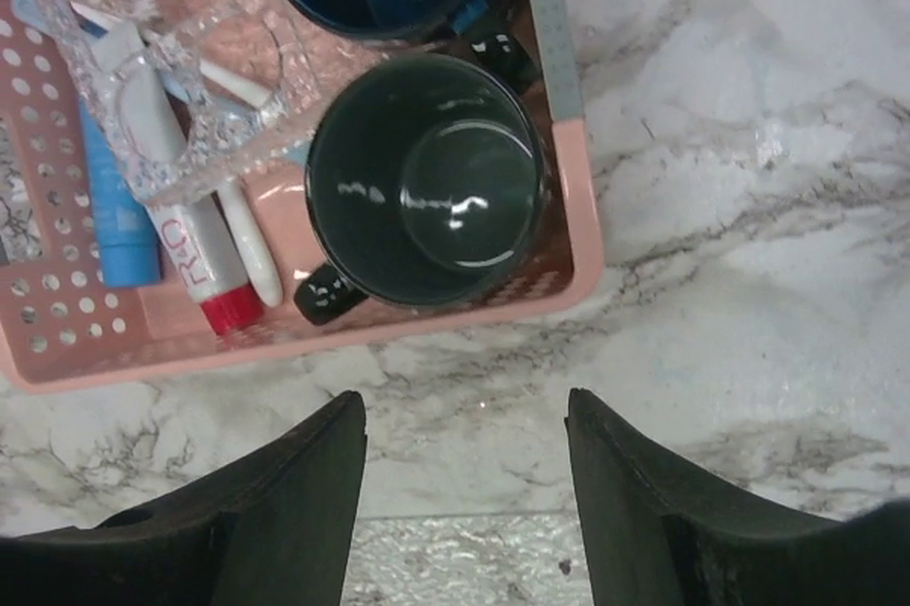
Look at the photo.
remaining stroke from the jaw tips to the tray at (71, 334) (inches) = 4.8
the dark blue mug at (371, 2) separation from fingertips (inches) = 8.7
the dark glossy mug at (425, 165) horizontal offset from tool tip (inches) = left by 0.9
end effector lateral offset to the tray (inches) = left by 8.6
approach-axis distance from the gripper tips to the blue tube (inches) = 6.5
